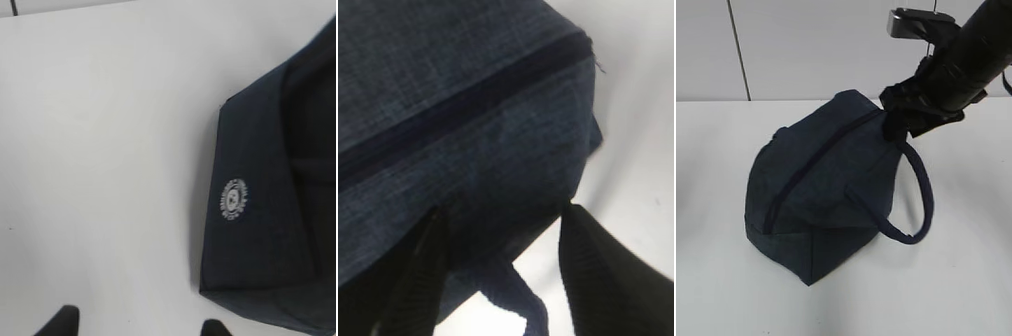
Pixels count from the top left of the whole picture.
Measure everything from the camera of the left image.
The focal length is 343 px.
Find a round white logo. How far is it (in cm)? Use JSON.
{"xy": [233, 200], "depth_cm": 26.2}
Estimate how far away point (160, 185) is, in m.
0.348
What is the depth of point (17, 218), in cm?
31.7
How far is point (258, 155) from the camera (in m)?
0.248
